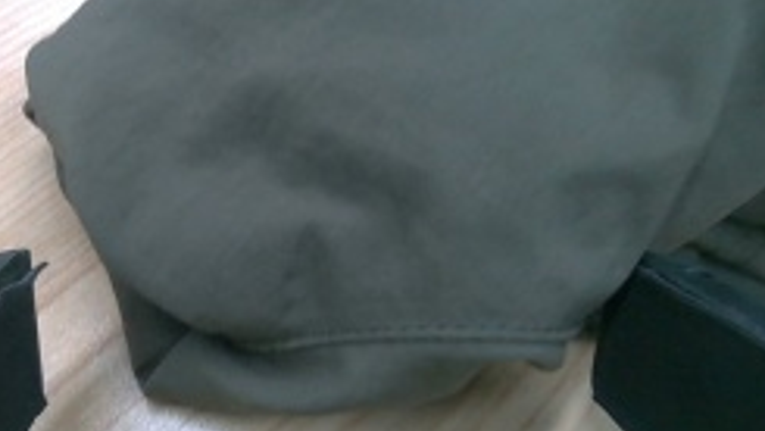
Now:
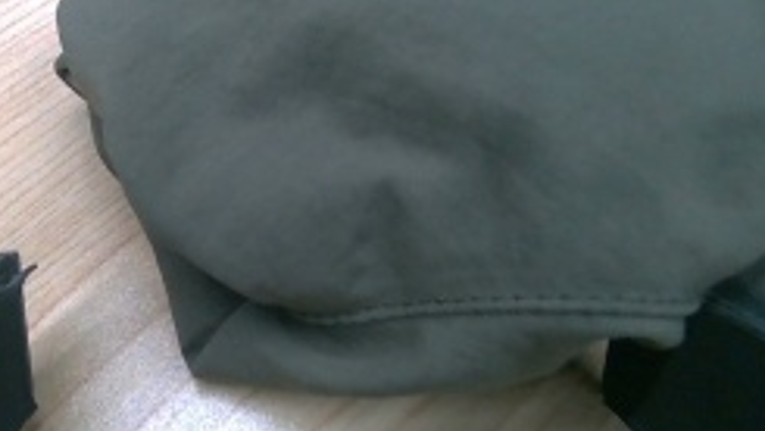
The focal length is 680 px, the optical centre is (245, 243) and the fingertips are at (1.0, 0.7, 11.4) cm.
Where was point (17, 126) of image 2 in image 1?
out of view
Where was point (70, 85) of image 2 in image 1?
[38, 127]
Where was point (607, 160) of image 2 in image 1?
[491, 210]
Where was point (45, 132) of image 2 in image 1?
[14, 168]
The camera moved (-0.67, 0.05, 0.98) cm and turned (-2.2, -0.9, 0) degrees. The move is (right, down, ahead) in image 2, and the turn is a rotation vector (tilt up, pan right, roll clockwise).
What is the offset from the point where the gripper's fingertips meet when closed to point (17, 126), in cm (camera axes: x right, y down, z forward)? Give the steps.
In image 1: out of view, so can't triangulate
Estimated depth ≈ 12.7 cm
Right of the camera = (x − centre x) × depth ÷ focal length = (17 − 245) × 12.7 ÷ 680 = -4.3 cm
Down from the camera = (y − centre y) × depth ÷ focal length = (126 − 243) × 12.7 ÷ 680 = -2.2 cm
From the fingertips = (right, down, depth) − fingertips = (-4.3, -2.2, 12.7) − (1.0, 0.7, 11.4) = (-5.3, -2.9, 1.3) cm
Between the fingers? no
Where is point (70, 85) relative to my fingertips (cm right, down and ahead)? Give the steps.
In image 1: (38, 127)
Lens distortion: small
Without the rotation = (38, 127) rotated by (2.2, 0.9, 0) degrees = (48, 101)
Shift in x = 48 − 70 = -22 px
Pixels from centre = 48 − 245 = -197 px
Depth = (focal length × move right − pixels from centre × move ahead) ÷ shift = (680 × (-0.67) − (-197) × 0.98) ÷ (-22) = (-455.6 − (-193.06)) ÷ (-22) = -262.54 ÷ (-22) = 11.9 cm
Right of the camera = (x − centre x) × depth ÷ focal length = (70 − 245) × 11.9 ÷ 680 = -3.1 cm
Down from the camera = (y − centre y) × depth ÷ focal length = (85 − 243) × 11.9 ÷ 680 = -2.8 cm
From the fingertips = (right, down, depth) − fingertips = (-3.1, -2.8, 11.9) − (1.0, 0.7, 11.4) = (-4.1, -3.5, 0.5) cm
Between the fingers? no
